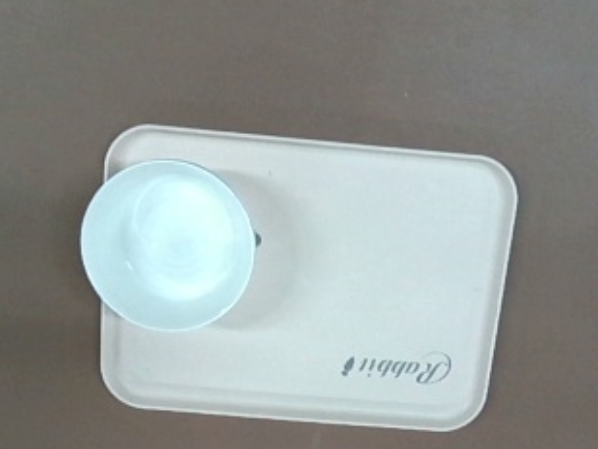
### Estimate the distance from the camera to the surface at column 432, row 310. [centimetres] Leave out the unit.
58.3

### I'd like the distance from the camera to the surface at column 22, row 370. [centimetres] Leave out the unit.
58.9

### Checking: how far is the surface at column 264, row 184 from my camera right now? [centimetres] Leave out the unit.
56.8

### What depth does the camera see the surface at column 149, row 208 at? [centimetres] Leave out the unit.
55.1

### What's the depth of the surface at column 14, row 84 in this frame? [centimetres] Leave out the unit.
55.7

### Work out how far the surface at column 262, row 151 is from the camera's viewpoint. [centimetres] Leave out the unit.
56.4

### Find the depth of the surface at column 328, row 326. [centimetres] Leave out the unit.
58.4

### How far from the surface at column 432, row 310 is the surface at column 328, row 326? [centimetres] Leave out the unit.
8.3

